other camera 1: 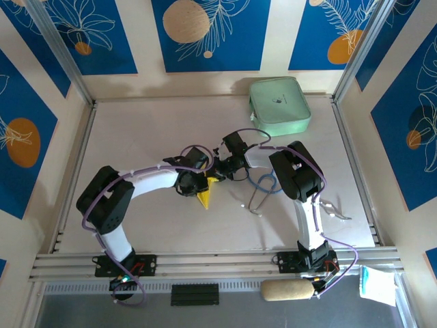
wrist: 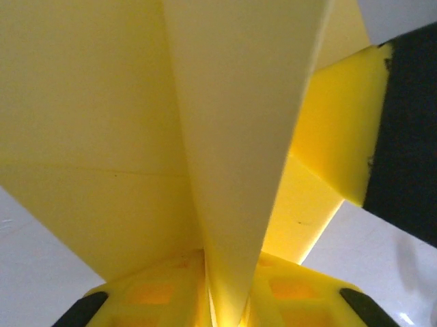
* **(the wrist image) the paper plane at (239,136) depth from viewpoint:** 2.8 inches
